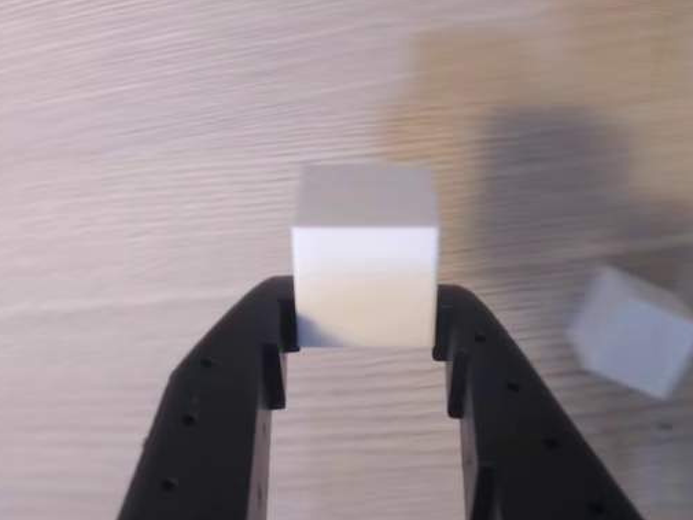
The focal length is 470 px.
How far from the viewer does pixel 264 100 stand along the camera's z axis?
7.33 inches

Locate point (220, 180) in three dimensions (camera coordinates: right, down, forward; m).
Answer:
(-0.050, -0.032, 0.193)

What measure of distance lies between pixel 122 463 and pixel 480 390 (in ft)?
0.571

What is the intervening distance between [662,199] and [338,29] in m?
0.139

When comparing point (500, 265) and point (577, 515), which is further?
point (500, 265)

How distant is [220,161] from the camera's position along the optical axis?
19.1 cm

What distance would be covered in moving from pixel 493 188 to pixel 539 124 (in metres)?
0.029

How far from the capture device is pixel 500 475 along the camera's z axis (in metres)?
0.072

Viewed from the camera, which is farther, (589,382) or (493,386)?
(589,382)

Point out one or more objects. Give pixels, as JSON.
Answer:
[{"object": "white block", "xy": [365, 255]}]

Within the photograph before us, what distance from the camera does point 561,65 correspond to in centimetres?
17.7

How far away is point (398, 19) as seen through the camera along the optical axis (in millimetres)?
178

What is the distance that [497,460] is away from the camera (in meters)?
0.074

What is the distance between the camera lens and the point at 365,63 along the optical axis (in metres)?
0.181

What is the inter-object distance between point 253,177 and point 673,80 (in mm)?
163

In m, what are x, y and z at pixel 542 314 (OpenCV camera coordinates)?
(0.077, 0.022, 0.185)

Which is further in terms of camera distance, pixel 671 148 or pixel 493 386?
pixel 671 148

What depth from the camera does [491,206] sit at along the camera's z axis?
185 millimetres
